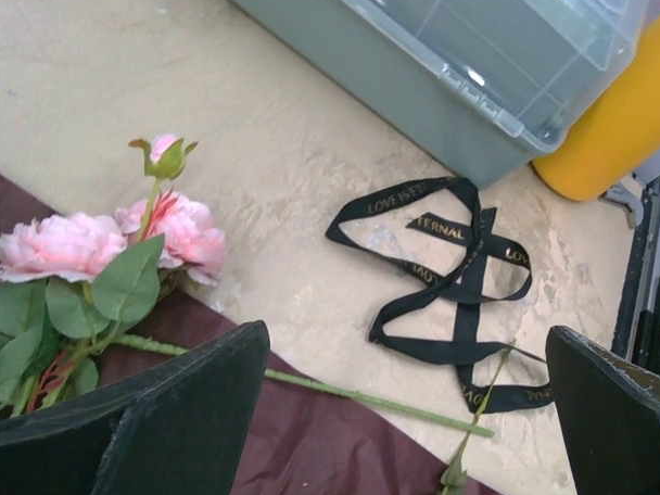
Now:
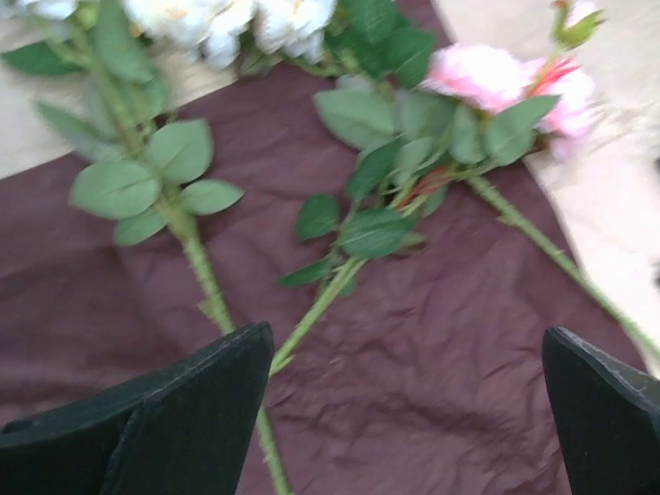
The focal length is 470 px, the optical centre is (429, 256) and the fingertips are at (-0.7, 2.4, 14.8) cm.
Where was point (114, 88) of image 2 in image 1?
out of view
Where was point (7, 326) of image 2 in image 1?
out of view
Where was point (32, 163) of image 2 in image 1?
out of view
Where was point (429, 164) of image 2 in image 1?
[37, 359]
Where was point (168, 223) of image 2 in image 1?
out of view
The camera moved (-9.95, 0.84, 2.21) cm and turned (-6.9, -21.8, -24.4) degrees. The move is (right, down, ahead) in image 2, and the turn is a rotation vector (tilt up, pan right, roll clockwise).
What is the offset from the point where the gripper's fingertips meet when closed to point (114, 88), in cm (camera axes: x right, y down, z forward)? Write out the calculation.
Same point in image 1: out of view, so can't triangulate
Estimated depth ≈ 26.4 cm
Right of the camera ≈ -18.0 cm
Down from the camera ≈ -9.5 cm
From the fingertips = (right, down, depth) − fingertips = (-18.0, -9.5, 26.4) − (-0.7, 2.4, 14.8) = (-17.3, -11.9, 11.6) cm
Between the fingers? no
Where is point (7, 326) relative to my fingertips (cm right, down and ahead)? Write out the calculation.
Same point in image 1: out of view, so can't triangulate
Estimated depth ≈ 24.8 cm
Right of the camera ≈ -22.6 cm
Down from the camera ≈ 3.8 cm
From the fingertips = (right, down, depth) − fingertips = (-22.6, 3.8, 24.8) − (-0.7, 2.4, 14.8) = (-21.9, 1.4, 10.0) cm
Between the fingers? no
